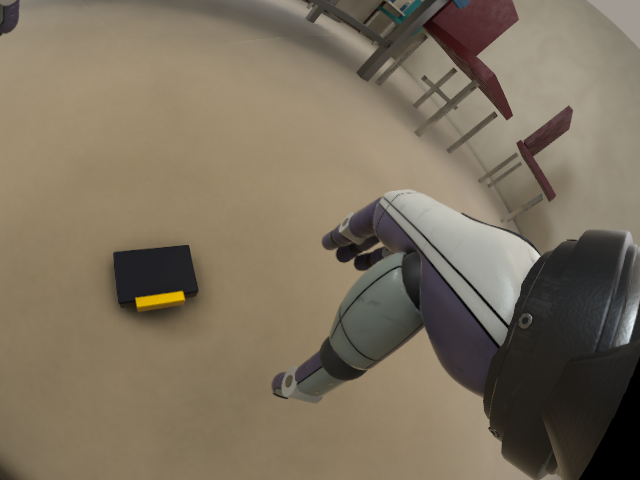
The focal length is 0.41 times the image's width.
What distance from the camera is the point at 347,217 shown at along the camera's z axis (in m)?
0.17

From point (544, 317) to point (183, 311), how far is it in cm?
31.3

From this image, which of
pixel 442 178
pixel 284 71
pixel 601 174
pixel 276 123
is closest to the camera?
pixel 276 123

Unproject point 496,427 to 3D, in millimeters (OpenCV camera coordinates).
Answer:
(40, 43, 39)

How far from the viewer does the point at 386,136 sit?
904 mm

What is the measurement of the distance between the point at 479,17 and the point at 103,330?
197.6 cm

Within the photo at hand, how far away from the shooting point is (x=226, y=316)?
0.962 feet

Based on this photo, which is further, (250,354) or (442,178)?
(442,178)

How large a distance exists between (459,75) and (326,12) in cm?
175.3

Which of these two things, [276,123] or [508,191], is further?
[508,191]

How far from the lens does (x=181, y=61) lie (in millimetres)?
463

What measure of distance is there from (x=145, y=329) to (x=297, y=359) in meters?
0.19

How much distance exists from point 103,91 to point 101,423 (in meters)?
0.52

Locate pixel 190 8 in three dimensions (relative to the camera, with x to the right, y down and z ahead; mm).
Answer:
(-508, -908, 638)

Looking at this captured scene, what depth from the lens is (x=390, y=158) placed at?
31.96 inches

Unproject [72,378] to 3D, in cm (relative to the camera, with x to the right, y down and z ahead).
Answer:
(-25.2, 14.1, 15.0)

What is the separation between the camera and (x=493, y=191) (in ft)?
6.93

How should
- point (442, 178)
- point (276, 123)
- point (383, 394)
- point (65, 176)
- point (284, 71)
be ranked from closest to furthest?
1. point (65, 176)
2. point (383, 394)
3. point (276, 123)
4. point (284, 71)
5. point (442, 178)

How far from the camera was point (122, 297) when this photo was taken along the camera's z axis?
21.1 centimetres

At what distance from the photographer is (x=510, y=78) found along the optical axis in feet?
6.40

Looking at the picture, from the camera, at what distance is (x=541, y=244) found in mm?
1998

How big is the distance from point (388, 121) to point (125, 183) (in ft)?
3.39

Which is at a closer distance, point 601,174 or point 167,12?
point 167,12
